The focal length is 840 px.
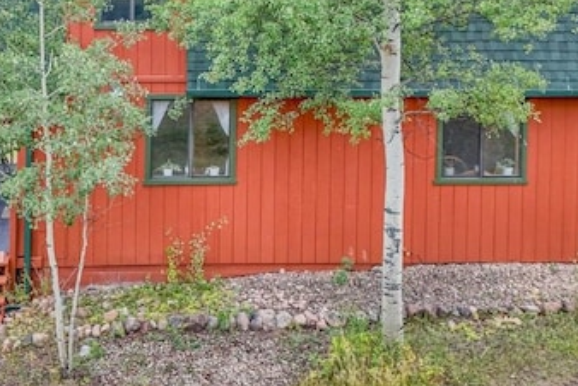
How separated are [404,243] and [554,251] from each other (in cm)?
198

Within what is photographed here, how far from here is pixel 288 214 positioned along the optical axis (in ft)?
34.9

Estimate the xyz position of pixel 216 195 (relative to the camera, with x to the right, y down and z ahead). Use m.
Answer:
(-0.91, 0.03, 10.44)

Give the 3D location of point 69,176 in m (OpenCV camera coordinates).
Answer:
(-2.06, -0.15, 7.77)

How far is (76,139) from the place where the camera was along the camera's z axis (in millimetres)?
7544

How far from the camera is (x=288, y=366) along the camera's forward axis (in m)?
8.08

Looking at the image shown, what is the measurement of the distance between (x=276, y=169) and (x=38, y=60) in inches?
146

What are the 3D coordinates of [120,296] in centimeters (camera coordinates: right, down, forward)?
(-195, 119, 970)

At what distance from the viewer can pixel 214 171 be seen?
10.4m

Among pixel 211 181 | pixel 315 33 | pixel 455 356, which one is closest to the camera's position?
pixel 315 33

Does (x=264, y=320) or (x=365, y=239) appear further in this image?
(x=365, y=239)

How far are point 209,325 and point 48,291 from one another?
2228 millimetres

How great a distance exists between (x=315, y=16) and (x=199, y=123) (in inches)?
151

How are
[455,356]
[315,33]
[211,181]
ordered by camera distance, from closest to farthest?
[315,33] → [455,356] → [211,181]

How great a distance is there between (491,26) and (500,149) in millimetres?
1569

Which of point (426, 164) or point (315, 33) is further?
point (426, 164)

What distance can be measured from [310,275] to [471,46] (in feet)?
11.3

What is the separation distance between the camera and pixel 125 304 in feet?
30.8

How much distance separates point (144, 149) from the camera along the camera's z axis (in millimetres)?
10208

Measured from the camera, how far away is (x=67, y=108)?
7.69 m

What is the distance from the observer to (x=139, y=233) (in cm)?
1034

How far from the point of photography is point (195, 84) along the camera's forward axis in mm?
9915
